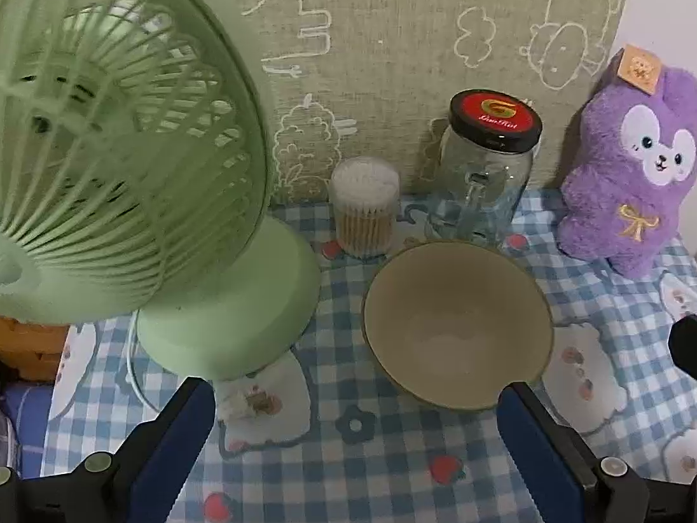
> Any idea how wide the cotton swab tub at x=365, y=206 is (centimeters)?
It's about 5.7 cm across.
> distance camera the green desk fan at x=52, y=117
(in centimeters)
About 6.7 cm from the camera.
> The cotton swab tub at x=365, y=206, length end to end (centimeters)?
Somewhere around 8.8 cm.
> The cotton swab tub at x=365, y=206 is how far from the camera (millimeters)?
About 303 mm.
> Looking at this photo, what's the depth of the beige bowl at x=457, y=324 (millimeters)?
Close to 278 mm.
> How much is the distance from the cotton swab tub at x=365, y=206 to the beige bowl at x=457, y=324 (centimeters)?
That's roughly 11.4 cm.
